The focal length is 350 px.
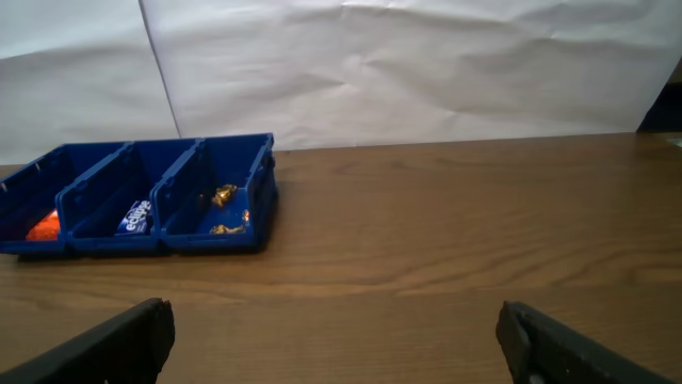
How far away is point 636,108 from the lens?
0.58 meters

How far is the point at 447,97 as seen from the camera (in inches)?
22.41

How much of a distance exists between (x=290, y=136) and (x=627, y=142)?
56.3 cm

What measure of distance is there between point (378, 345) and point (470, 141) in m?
0.45

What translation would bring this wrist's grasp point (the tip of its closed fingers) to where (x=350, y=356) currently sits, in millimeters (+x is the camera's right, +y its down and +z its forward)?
(8, 94, 170)

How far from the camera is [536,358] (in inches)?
3.26

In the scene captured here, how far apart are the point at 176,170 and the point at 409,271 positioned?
271 mm

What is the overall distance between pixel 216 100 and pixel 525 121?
20.37 inches

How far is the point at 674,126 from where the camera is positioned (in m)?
0.71

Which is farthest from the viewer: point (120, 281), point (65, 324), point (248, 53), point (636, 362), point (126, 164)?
point (248, 53)

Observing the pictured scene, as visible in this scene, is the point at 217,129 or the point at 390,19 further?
the point at 217,129

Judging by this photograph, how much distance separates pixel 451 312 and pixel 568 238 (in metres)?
0.18

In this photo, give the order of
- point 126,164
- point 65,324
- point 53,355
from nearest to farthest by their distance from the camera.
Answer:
point 53,355
point 65,324
point 126,164

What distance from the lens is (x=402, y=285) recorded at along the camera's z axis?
331 millimetres

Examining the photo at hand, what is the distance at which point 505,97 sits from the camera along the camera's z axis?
573mm

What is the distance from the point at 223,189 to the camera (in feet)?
1.57

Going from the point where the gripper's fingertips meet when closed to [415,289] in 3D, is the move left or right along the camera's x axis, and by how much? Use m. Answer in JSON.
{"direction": "right", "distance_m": 0.071}

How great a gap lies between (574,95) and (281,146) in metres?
0.50

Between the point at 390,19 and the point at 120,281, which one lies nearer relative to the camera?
the point at 120,281

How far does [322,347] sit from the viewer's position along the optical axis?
0.28 metres

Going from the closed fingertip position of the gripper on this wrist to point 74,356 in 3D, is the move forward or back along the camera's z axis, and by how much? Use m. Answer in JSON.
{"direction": "back", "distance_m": 0.037}

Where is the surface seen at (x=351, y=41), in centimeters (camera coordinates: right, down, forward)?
(1.8, -22.7, 51.2)

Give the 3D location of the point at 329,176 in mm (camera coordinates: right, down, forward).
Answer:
(-14, -29, 530)

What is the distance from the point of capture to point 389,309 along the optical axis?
0.31m

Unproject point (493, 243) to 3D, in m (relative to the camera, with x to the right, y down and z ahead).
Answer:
(0.167, 0.052, 0.376)

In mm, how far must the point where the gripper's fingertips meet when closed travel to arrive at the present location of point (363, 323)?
212
